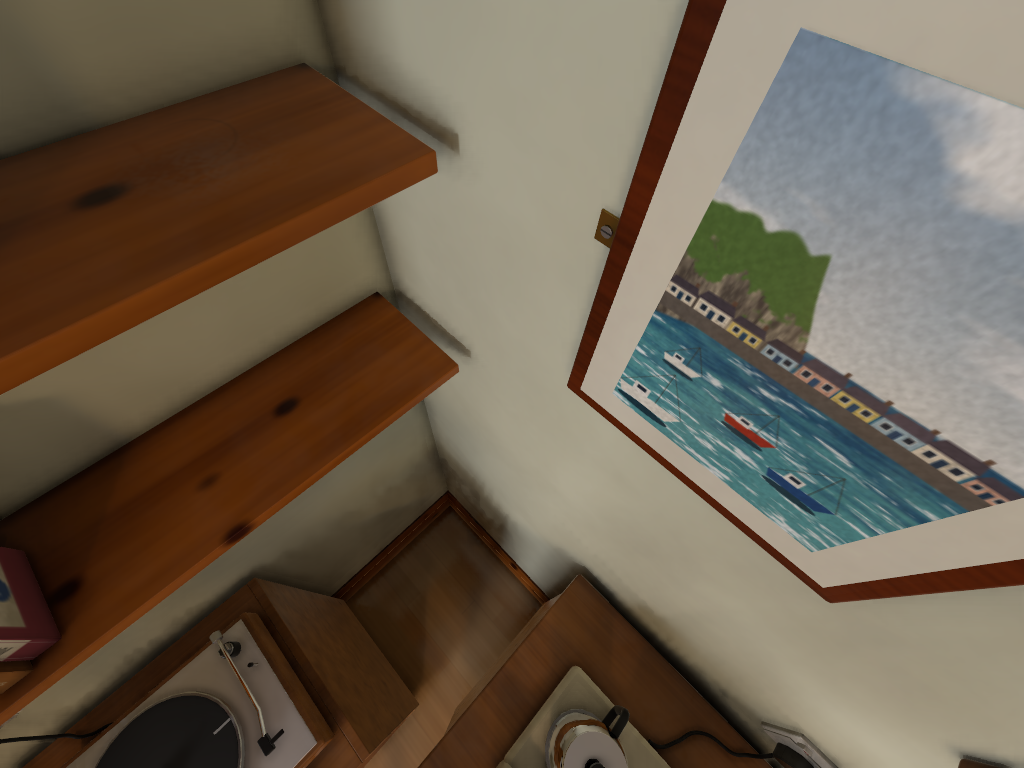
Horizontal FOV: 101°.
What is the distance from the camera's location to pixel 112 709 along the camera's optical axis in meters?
0.82

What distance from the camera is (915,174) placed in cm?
16.1

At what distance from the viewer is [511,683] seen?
2.607ft

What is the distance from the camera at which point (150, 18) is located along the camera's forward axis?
32.3cm

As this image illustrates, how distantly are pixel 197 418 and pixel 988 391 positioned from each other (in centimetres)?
73.0

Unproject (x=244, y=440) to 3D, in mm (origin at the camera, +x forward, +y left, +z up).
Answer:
(544, 346, -73)

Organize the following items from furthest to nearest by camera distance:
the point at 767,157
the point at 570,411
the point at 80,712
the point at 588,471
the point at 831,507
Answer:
the point at 80,712, the point at 588,471, the point at 570,411, the point at 831,507, the point at 767,157

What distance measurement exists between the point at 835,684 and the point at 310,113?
0.78 m

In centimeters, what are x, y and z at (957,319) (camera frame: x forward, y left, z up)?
(17.8, -18.9, 2.7)

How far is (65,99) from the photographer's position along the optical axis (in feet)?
1.04

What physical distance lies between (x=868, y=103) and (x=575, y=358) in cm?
27.5

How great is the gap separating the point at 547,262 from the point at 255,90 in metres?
0.31

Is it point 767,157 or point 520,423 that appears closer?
point 767,157

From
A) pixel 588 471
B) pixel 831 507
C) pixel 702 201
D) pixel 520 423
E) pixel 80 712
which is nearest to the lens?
pixel 702 201

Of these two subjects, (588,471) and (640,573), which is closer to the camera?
(588,471)

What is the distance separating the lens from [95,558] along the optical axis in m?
0.47

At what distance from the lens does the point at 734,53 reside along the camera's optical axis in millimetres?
178

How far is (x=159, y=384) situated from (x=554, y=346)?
485 millimetres

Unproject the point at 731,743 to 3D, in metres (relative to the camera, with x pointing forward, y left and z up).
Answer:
(0.765, -0.399, -0.654)

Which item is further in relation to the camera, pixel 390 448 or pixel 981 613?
pixel 390 448

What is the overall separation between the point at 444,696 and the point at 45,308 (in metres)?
1.66

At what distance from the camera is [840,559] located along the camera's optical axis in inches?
12.40

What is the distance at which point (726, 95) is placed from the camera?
0.621 ft
